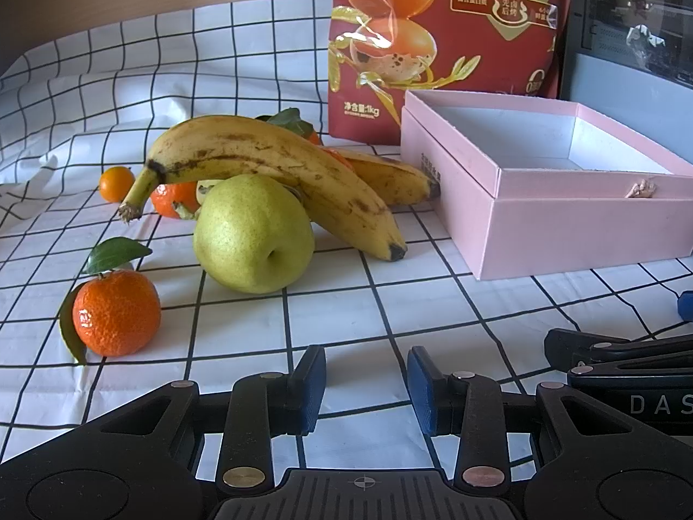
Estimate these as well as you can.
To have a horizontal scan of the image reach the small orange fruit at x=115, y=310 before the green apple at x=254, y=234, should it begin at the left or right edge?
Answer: left
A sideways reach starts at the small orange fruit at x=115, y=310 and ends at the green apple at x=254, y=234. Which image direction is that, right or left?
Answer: right
